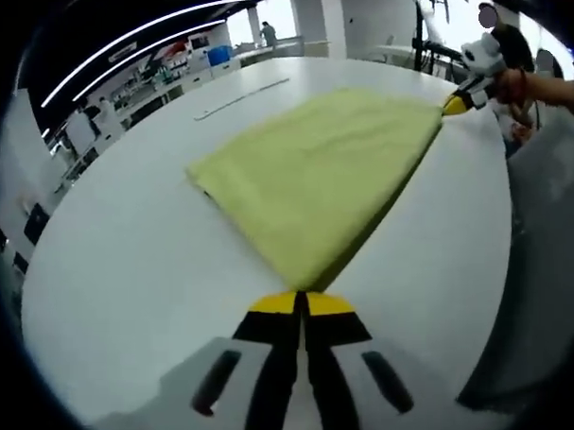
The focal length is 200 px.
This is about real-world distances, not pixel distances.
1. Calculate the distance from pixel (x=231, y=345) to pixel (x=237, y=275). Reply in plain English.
I get 0.084 m.
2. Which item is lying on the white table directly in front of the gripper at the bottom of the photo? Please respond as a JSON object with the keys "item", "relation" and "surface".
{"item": "yellow-green cloth", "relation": "on", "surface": "white table"}
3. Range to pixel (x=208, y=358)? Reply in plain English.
Pixel (x=208, y=358) sits about 0.056 m away.
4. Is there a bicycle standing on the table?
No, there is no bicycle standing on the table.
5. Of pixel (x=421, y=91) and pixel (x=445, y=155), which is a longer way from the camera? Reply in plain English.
Pixel (x=421, y=91) is further away.
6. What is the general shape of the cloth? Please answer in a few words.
Roughly rectangular
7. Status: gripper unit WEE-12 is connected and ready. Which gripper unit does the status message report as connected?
The status message reports that gripper unit WEE-12 is connected.
